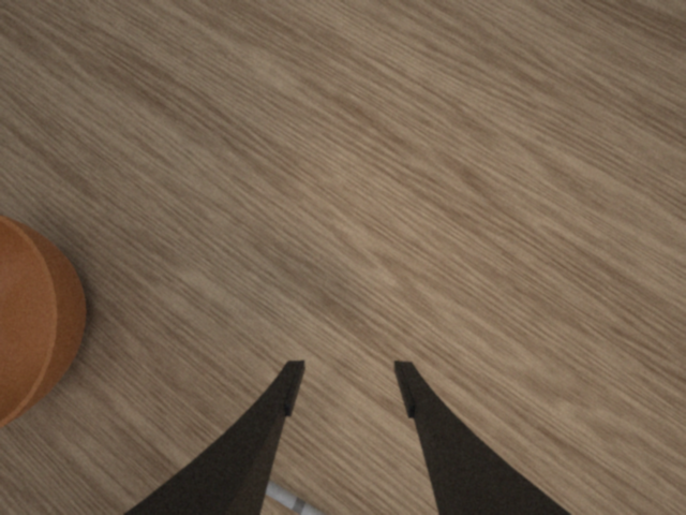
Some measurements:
Going straight from the pen at 291,500 to the surface at 592,309 covers 0.221 m.
The bowl at 34,317 and the surface at 411,329 sit about 0.270 m from each other.
The bowl at 34,317 lies at roughly 0.220 m from the camera.
From the lens, the surface at 272,334 is about 0.204 m away.
